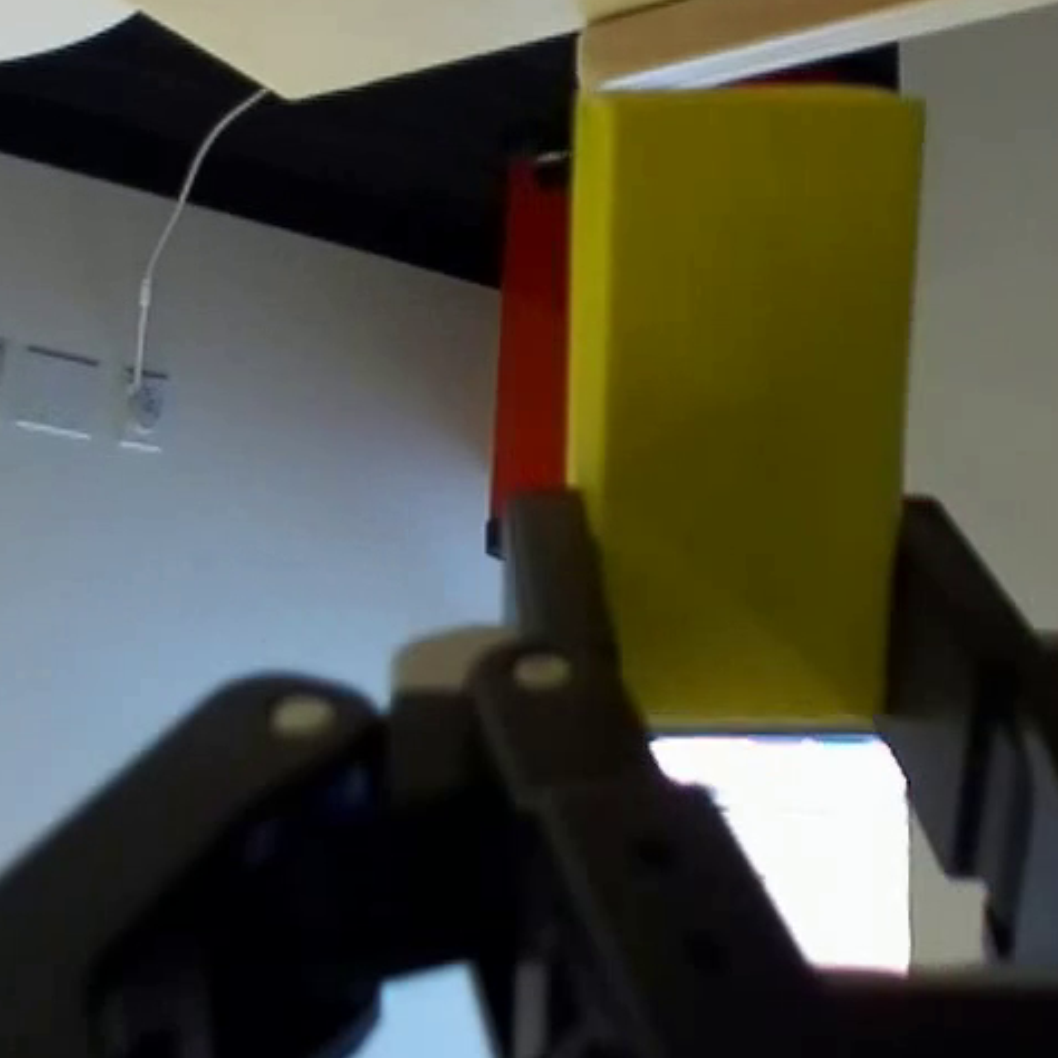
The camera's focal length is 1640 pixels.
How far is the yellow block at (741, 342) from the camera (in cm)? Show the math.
True size ≈ 6.2 cm
Edges: (729, 728), (749, 90)
Size in pixels = √((749 − 729)² + (728 − 90)²) = 638 px
Distance from the camera = focal length × true size ÷ size in pixels = 1640 × 6.2 ÷ 638 = 15.9 cm
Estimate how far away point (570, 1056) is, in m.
0.089
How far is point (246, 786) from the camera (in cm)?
11.0
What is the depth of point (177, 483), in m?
2.369
